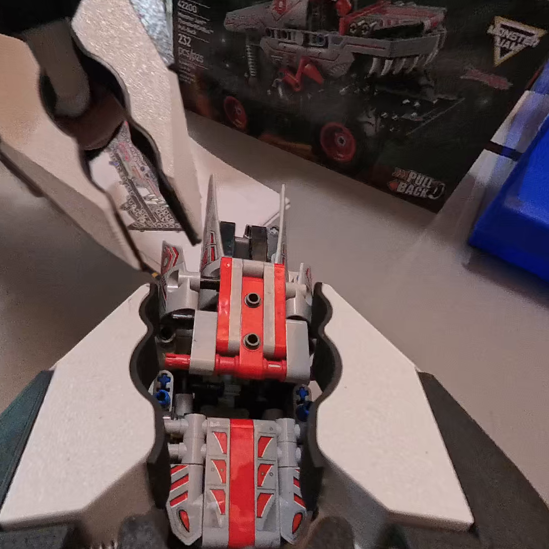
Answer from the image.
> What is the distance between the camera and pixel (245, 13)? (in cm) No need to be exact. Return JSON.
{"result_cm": 31}
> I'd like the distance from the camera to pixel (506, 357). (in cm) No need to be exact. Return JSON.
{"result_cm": 26}
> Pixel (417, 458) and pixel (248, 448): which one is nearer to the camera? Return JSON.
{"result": "pixel (417, 458)"}
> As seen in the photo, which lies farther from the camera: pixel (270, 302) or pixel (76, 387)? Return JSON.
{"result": "pixel (270, 302)"}
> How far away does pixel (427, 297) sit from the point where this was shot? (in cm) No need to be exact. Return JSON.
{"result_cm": 28}
